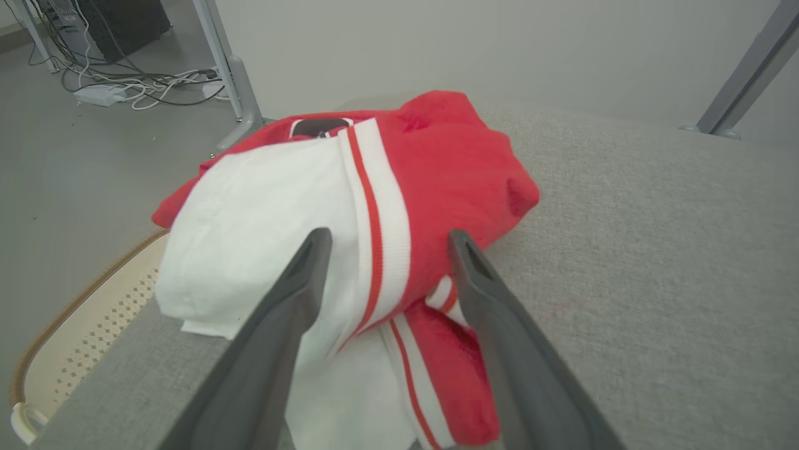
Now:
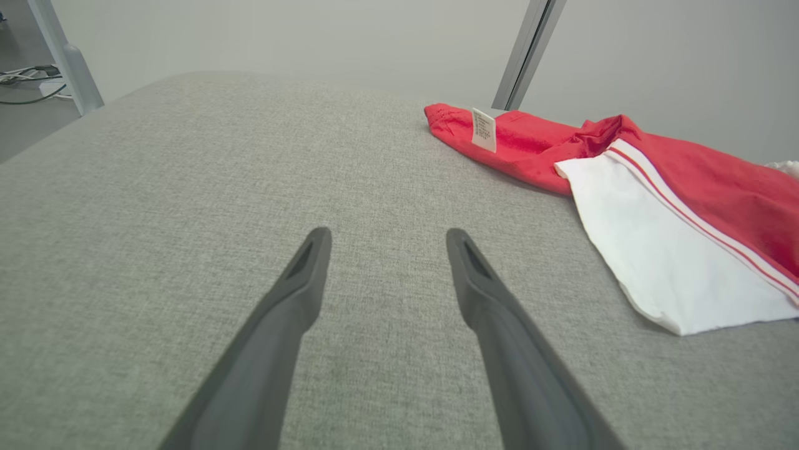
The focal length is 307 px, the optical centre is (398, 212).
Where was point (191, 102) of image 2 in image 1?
hidden
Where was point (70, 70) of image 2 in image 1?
[231, 78]
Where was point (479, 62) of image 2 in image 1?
[692, 62]
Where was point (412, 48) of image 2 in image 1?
[601, 46]
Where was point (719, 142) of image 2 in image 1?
out of view
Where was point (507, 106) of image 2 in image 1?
[716, 116]
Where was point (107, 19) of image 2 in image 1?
[267, 30]
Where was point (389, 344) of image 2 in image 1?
out of view
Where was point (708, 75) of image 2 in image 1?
out of view
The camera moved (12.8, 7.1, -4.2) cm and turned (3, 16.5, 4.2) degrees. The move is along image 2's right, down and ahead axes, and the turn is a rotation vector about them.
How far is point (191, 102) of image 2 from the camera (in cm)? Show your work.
In image 1: hidden, so can't triangulate
Estimated depth ~ 29.0 cm
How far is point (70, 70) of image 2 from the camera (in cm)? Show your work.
In image 1: (231, 78)
Lens distortion: too large to triangulate
Estimated depth ~ 71.8 cm
